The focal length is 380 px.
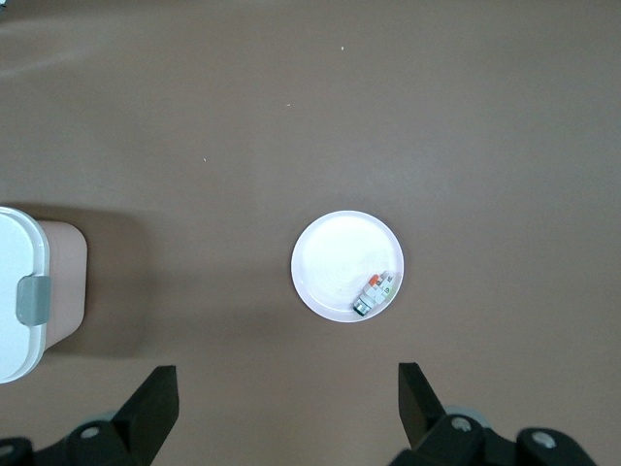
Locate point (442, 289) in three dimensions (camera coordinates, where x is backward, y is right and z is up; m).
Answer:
(-0.630, 0.219, -0.093)

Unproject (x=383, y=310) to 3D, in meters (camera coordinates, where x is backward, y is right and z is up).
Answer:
(-0.633, 0.120, -0.127)

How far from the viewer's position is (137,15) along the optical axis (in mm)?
620

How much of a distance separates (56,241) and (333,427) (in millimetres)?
530

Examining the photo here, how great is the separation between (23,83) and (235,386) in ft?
2.06

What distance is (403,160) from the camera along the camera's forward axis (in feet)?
2.04

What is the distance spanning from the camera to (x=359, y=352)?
25.10 inches

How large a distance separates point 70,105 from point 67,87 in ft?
0.10

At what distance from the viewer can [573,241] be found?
0.62 m

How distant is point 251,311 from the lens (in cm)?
63.9

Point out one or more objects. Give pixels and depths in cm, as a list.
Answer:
- white lidded box (15, 291): 48.9 cm
- pink plate (330, 248): 62.5 cm

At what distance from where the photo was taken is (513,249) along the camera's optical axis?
624mm

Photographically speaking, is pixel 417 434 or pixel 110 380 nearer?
pixel 417 434

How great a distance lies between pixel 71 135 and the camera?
63.2 cm

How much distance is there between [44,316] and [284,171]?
15.76 inches

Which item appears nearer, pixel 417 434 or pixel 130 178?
pixel 417 434

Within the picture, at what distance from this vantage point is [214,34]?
61.9 cm
